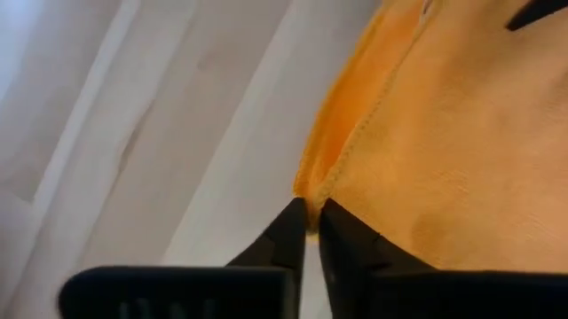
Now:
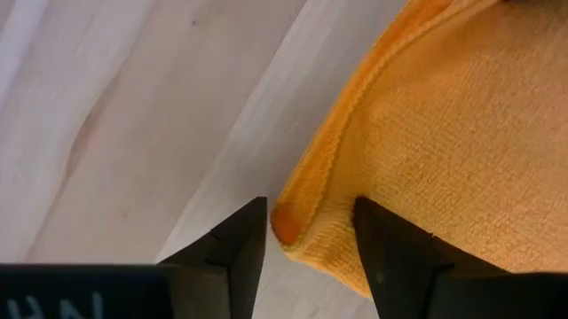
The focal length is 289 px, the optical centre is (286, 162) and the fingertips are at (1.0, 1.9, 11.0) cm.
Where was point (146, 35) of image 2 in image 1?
[168, 78]
